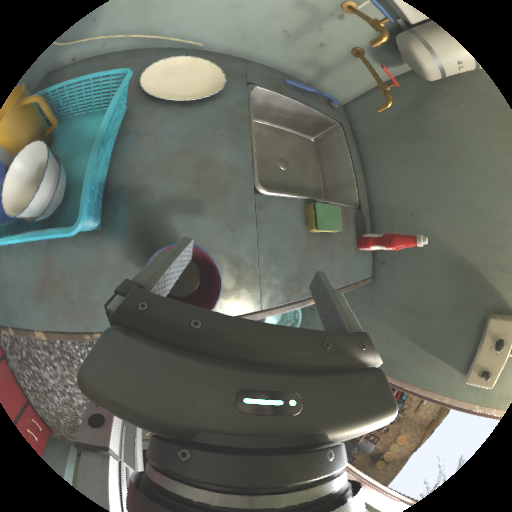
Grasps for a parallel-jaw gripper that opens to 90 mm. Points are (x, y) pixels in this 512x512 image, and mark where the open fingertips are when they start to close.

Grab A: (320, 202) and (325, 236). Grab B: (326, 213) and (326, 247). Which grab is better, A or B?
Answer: A

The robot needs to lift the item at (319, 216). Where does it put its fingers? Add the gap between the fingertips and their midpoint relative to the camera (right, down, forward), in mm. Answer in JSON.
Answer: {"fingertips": [[321, 201], [326, 236]], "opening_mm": 89, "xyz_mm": [169, -92, 412]}

